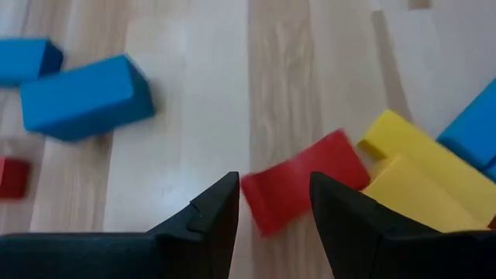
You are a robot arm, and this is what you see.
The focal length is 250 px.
How far must the jaws travel forward to reach the level of the red block @ 298,190?

0.021 meters ahead.

Gripper needs to go left or right to reach the red block @ 298,190?

Confirmed: right.

in gripper frame, up/down to the red block @ 298,190?

Estimate: 0.015 meters down.

